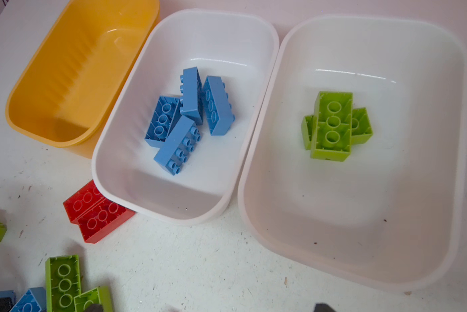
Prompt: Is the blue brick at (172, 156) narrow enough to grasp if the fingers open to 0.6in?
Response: No

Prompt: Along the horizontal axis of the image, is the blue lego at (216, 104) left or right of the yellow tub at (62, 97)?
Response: right

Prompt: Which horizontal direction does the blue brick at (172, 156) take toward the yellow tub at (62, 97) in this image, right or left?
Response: left

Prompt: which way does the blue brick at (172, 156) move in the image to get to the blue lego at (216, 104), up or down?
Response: up

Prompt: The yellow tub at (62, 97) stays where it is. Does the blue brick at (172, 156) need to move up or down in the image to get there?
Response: up

